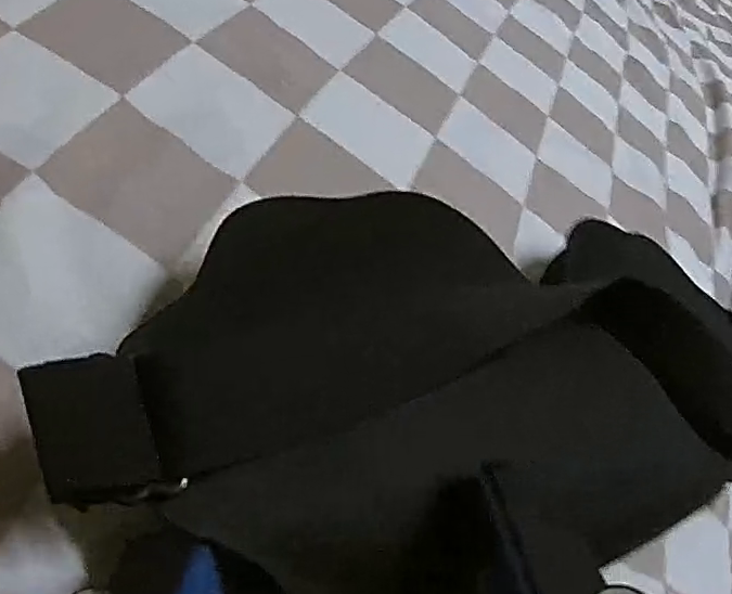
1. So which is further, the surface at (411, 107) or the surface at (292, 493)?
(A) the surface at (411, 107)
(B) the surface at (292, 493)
A
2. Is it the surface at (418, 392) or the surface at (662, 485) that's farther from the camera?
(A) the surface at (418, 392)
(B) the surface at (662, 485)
B
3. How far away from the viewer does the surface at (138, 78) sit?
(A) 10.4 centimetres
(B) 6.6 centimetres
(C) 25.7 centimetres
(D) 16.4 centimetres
D
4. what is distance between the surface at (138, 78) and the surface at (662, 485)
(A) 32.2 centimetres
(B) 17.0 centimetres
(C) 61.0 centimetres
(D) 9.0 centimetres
B
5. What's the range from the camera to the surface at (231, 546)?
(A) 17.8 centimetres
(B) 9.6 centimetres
B
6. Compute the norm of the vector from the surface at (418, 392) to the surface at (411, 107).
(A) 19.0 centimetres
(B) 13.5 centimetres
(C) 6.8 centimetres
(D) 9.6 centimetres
B
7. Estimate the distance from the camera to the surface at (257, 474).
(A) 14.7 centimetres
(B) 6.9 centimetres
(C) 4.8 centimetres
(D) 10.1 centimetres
D
